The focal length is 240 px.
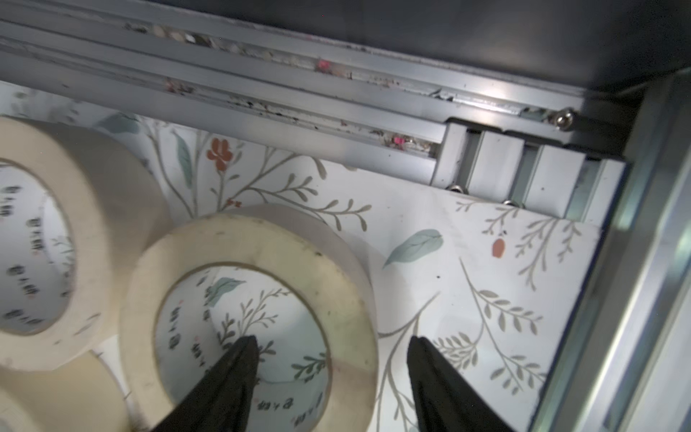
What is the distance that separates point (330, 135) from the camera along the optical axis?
146 millimetres

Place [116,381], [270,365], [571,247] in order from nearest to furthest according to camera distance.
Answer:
1. [571,247]
2. [270,365]
3. [116,381]

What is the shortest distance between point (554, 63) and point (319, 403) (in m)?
0.198

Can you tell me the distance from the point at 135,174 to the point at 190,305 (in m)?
0.072

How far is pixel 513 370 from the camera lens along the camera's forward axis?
121mm

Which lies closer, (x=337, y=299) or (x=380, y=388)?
(x=337, y=299)

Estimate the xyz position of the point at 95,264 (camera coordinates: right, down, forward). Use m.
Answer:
(-0.105, 0.021, 0.106)

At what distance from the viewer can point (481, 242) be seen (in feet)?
0.387

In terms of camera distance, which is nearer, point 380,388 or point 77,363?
point 380,388

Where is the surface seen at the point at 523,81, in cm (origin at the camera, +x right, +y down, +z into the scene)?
(11.2, -7.3, 14.5)

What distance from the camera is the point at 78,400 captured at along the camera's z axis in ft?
0.473

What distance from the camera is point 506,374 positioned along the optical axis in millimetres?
122

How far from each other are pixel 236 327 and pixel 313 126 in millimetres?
121

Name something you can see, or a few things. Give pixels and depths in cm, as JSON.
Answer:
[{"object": "frame rail", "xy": [336, 124], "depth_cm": 15.0}]

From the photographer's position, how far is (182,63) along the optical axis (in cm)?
16.7

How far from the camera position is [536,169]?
0.129m

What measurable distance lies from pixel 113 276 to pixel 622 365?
237mm

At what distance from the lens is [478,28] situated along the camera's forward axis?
0.123 metres
